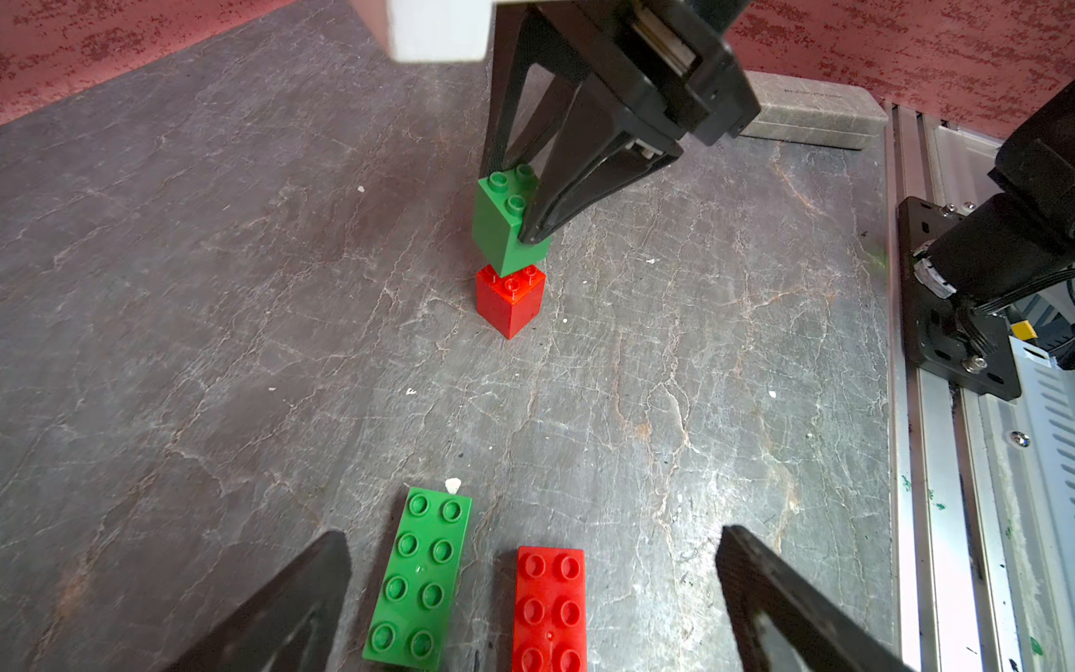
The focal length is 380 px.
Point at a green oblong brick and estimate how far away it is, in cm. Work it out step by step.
Location: (419, 581)
Edges: (386, 571), (455, 587)
Size in the image = sqrt((455 - 386)**2 + (587 - 571)**2) = 71 px
Physical size ~ 3.2 cm
Distance from the camera = focal length * physical size / size in the image = 380 * 3.2 / 71 = 17.1 cm
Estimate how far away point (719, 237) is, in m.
0.332
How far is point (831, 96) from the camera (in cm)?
41.5
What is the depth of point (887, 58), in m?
0.471
